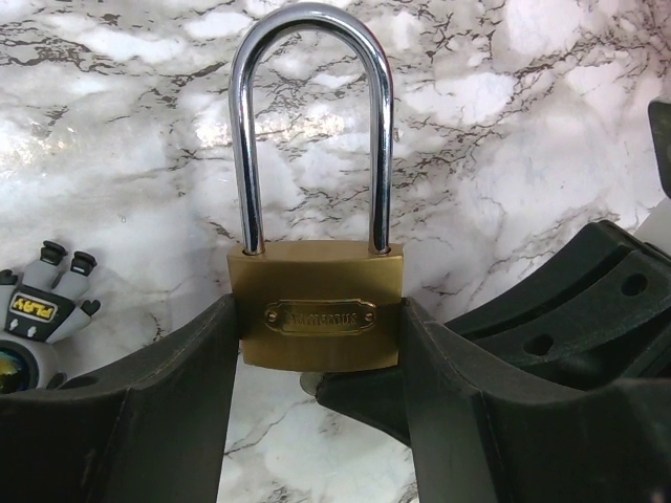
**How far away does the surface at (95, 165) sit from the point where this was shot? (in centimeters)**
13.6 cm

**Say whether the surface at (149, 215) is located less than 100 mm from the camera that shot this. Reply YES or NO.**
NO

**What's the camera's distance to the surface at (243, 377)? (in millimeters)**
174 mm

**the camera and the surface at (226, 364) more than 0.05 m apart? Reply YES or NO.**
YES

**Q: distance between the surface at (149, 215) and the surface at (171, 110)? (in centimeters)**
3.8 cm

